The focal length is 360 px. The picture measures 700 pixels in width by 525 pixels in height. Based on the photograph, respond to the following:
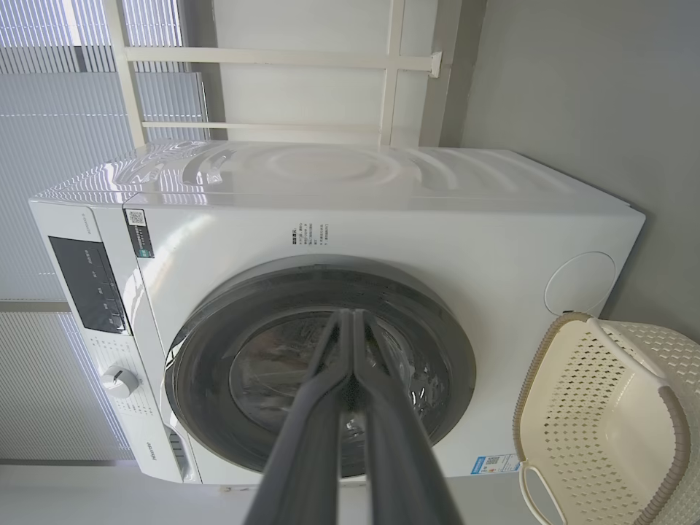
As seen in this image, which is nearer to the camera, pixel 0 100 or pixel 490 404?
pixel 490 404

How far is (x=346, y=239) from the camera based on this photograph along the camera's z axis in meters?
0.432

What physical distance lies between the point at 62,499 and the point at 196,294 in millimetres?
2069

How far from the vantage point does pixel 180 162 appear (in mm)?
548

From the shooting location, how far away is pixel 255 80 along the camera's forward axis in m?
1.000

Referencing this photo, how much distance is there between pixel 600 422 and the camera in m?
0.528

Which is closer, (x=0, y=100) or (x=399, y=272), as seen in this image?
(x=399, y=272)

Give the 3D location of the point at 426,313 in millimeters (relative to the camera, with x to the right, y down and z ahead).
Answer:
(92, 61, 430)

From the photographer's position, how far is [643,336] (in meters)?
0.380

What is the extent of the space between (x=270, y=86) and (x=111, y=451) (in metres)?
1.913

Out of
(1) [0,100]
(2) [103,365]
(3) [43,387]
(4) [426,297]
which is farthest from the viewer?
(3) [43,387]

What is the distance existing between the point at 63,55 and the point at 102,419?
1.537 meters

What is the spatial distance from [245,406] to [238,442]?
5.8cm

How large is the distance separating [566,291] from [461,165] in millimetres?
249

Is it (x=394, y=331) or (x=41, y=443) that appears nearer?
(x=394, y=331)

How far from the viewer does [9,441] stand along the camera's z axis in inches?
65.77

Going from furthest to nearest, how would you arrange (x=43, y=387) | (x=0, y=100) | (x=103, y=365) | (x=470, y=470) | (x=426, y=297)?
(x=43, y=387) → (x=0, y=100) → (x=470, y=470) → (x=103, y=365) → (x=426, y=297)

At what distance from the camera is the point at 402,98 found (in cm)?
103.4

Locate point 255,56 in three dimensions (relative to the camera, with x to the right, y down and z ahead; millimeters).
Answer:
(-250, -546, 930)

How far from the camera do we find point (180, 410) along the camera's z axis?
495 millimetres

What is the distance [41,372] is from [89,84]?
1.244 meters

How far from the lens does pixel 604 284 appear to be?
0.489 metres

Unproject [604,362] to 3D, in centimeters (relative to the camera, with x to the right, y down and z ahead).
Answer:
(34.9, 13.7, 49.1)
